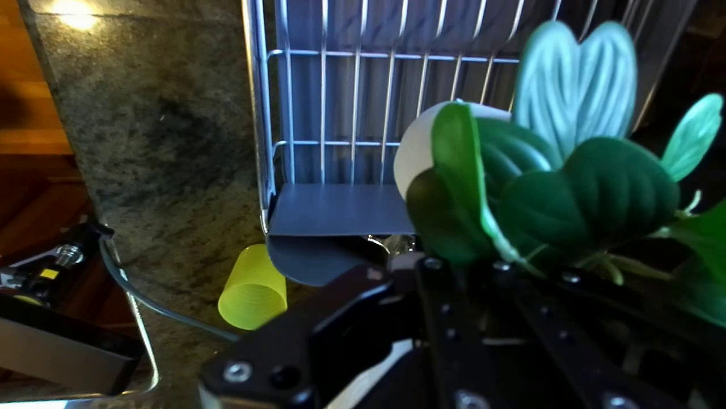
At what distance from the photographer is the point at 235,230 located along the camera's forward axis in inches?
20.54

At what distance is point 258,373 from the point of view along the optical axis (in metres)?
0.084

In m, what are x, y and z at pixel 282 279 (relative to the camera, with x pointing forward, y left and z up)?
(0.481, 0.096, -0.085)

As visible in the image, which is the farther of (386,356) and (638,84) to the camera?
(638,84)

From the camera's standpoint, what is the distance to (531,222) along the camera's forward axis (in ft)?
0.435

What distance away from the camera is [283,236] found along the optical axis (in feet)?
1.192

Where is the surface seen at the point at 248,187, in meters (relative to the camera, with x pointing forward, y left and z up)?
(0.491, 0.138, 0.021)

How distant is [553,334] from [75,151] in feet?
1.683

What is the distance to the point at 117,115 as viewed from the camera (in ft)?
1.410

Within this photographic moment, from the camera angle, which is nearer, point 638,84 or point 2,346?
point 2,346

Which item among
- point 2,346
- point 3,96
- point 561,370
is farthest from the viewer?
point 3,96

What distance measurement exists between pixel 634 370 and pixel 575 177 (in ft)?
0.187

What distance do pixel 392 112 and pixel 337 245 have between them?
0.140 meters

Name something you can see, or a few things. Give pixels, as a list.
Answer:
- pot [413, 150]

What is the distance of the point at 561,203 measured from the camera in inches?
5.12

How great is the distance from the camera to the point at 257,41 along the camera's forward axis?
12.54 inches

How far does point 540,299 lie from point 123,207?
507 millimetres

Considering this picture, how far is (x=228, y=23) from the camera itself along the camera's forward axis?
39.1 centimetres
